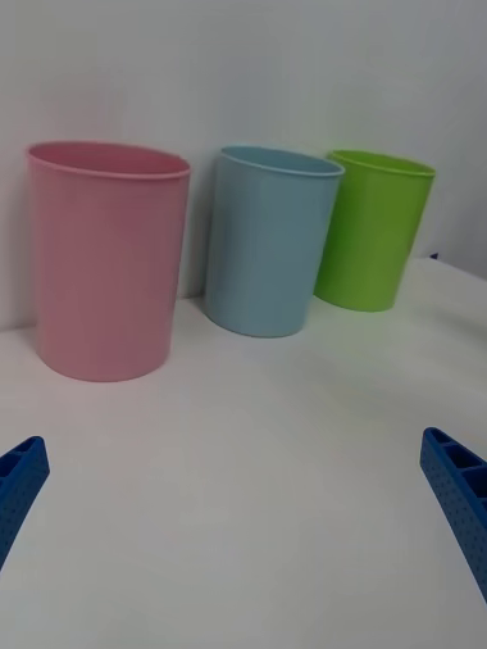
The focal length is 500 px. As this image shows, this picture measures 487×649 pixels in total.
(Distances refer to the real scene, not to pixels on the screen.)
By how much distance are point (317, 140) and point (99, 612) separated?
2.096ft

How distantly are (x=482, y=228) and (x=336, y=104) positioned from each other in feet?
1.966

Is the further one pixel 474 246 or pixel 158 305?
pixel 474 246

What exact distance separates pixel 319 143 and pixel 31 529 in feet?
2.021

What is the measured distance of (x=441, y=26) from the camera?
77.5 centimetres

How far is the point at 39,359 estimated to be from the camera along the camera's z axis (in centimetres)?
53.6

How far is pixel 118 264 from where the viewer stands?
1.491 feet

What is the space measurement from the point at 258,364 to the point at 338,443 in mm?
145

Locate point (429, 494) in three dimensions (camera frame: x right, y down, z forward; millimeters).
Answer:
(164, 149, 447)

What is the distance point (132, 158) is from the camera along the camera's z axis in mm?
548

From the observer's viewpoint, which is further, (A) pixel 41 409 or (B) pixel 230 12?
(B) pixel 230 12

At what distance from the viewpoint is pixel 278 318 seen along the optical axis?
0.640 m

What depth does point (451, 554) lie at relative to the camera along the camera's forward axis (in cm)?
39.8

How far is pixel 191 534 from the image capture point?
37.6 centimetres

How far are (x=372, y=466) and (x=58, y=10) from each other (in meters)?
0.517

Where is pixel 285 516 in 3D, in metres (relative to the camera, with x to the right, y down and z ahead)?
(0.033, 0.151, 0.402)

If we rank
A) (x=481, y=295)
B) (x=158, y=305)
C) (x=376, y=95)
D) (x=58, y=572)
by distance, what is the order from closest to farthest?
(x=58, y=572) < (x=158, y=305) < (x=376, y=95) < (x=481, y=295)

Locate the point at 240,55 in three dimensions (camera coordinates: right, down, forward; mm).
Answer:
(-4, -324, 593)

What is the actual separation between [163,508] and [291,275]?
321 mm

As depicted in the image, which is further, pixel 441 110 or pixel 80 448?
pixel 441 110

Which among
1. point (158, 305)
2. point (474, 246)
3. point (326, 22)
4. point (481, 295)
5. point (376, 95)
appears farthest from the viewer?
point (474, 246)

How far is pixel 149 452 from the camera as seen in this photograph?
441 mm

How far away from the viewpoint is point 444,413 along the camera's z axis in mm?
551
